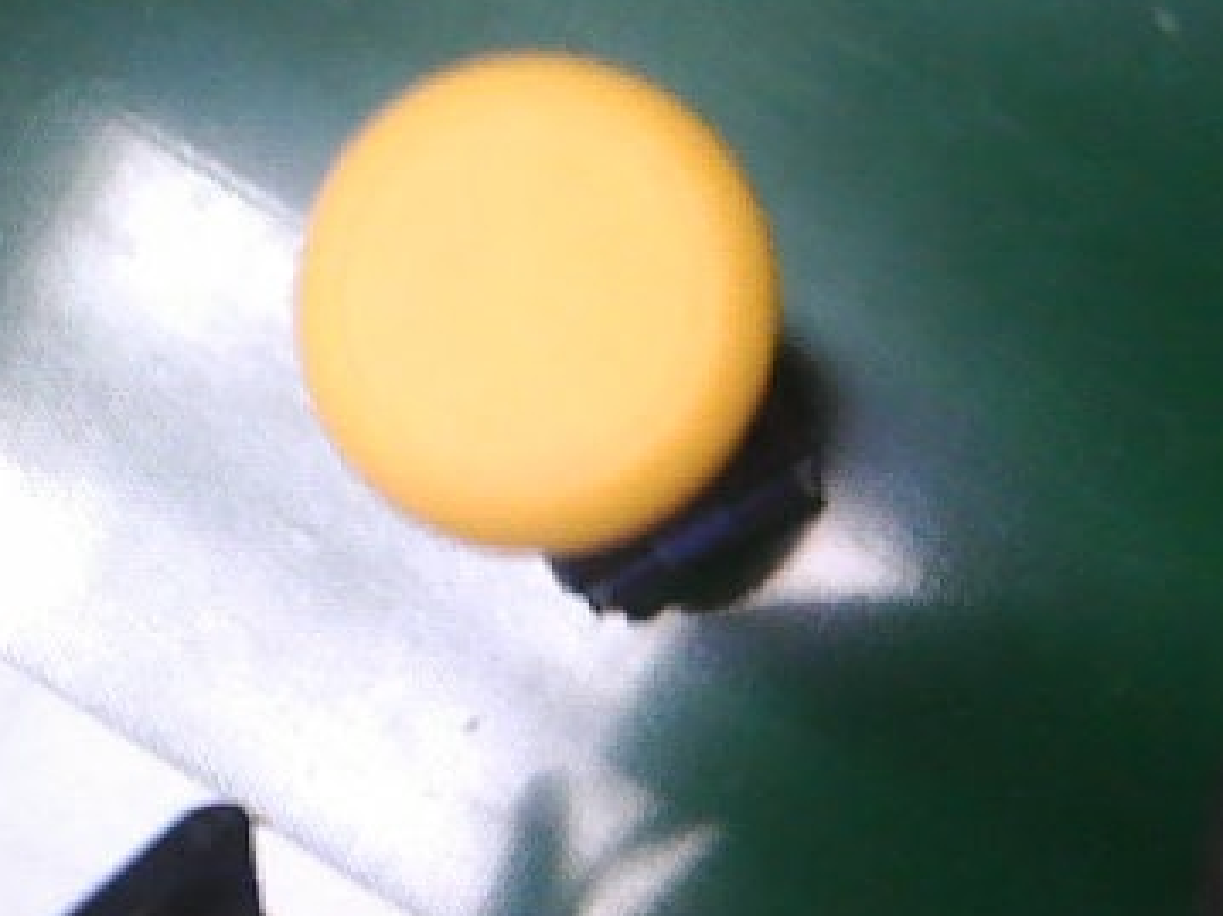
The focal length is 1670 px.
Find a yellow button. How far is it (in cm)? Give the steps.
Location: (536, 277)
Endpoints: (538, 56), (538, 546)
Apparent span = 546 - 56 = 490 px
Actual span ≈ 3.5 cm
Distance from the camera = focal length × actual span / apparent span = 1670 × 3.5 / 490 = 11.9 cm
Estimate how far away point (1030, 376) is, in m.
0.199
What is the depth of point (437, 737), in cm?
19.9
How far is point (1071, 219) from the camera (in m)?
0.200
